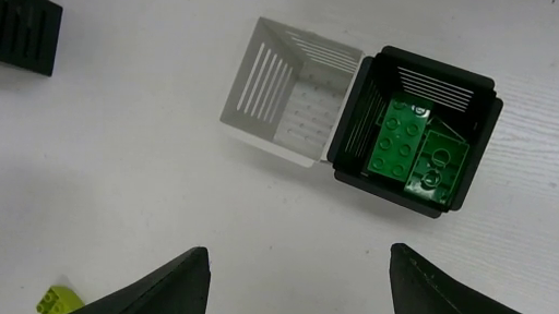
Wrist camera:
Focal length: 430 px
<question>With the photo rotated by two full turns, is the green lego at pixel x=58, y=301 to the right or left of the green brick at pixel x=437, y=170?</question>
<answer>left</answer>
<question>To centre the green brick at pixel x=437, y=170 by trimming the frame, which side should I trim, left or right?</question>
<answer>left</answer>
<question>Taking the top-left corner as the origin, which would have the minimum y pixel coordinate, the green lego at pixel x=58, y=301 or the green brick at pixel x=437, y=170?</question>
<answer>the green brick</answer>
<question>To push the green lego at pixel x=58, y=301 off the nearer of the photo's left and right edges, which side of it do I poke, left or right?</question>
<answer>right</answer>
